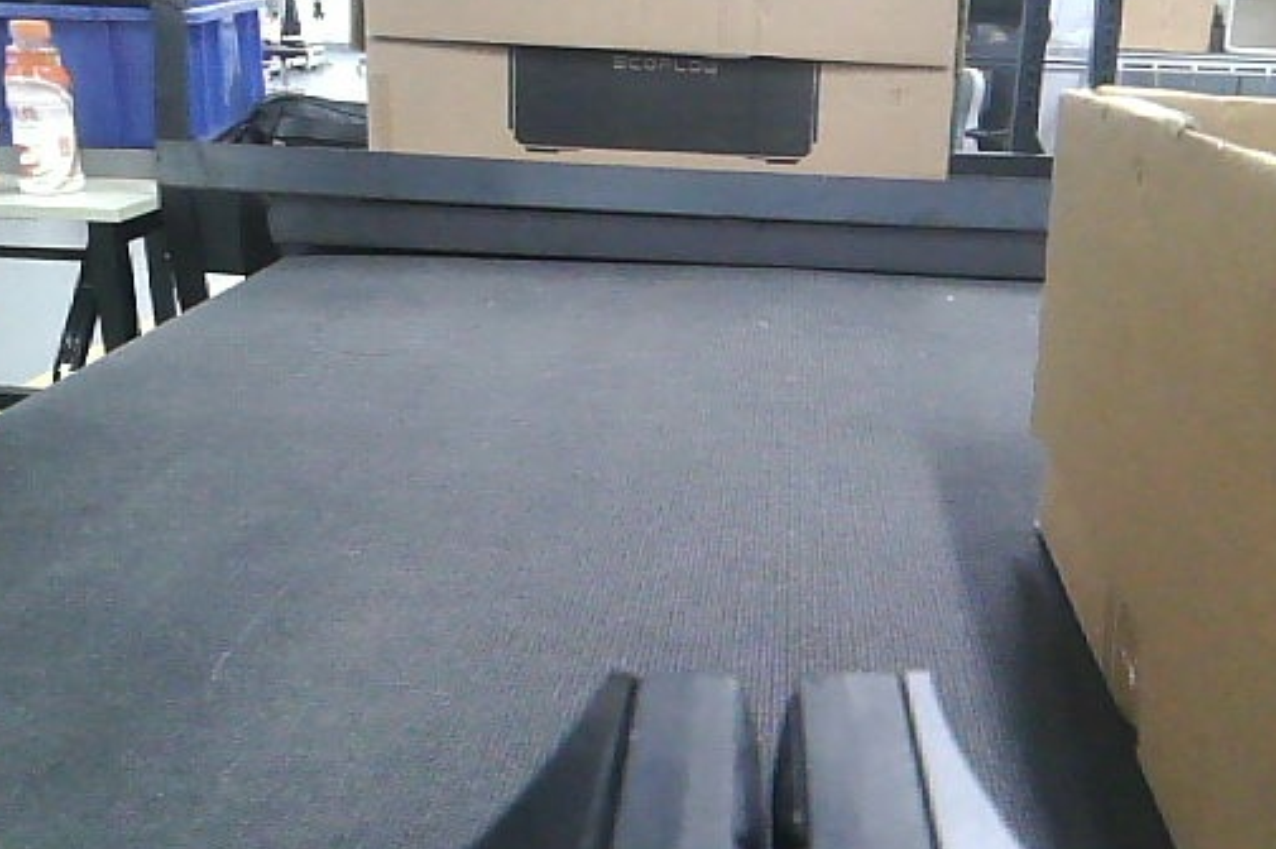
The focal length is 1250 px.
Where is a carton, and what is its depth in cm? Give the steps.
Position in the image: (584, 18)
Opposite edges: (364, 6), (962, 36)
Apparent size = sqrt((962 - 364)^2 + (36 - 6)^2) = 599 px
Physical size ≈ 47.4 cm
Distance from the camera = focal length * physical size / apparent size = 1250 * 47.4 / 599 = 98.9 cm
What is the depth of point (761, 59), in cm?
100.4
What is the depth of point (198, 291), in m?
1.226
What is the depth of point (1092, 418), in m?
0.437
